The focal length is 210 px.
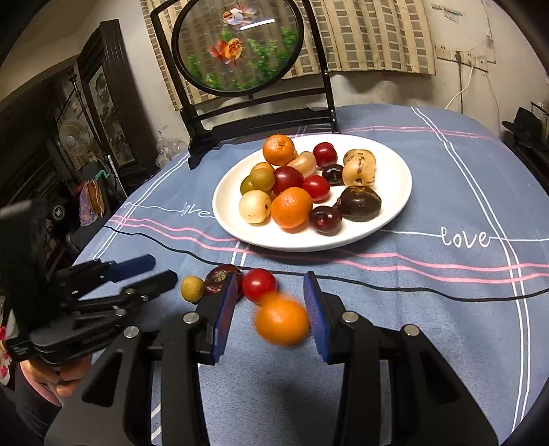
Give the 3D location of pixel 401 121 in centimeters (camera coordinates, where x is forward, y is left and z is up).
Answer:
(36.2, -28.8, 22.7)

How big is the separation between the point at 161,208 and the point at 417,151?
0.461 metres

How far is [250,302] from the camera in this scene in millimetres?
184

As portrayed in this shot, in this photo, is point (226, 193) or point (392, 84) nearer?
point (226, 193)

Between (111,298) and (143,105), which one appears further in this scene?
(143,105)

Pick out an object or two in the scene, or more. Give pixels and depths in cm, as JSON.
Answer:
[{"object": "dark purple fruit", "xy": [217, 276], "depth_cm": 19.2}, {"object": "round goldfish panel", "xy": [240, 45], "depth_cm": 31.9}, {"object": "red fruit", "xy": [259, 284], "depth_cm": 17.0}, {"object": "yellow-green fruit", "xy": [192, 289], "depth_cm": 18.9}, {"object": "white plate", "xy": [394, 213], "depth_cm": 16.5}, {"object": "blurred orange", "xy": [281, 320], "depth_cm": 13.1}]

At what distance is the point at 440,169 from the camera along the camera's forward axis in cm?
22.8

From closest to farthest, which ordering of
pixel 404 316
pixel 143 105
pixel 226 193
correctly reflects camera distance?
pixel 404 316 → pixel 226 193 → pixel 143 105

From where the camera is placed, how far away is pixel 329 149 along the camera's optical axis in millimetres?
281

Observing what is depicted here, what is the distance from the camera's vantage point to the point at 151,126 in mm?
1323

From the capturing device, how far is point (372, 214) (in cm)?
19.6

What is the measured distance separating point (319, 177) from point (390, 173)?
0.321 ft

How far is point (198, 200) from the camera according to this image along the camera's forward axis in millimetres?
325

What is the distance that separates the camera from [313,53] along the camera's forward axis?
679 mm

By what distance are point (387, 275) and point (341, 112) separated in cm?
48.6

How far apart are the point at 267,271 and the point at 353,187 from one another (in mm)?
127

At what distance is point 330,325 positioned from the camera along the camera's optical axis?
0.075 metres

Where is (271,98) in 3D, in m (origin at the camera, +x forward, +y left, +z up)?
(0.397, 0.001, 0.269)
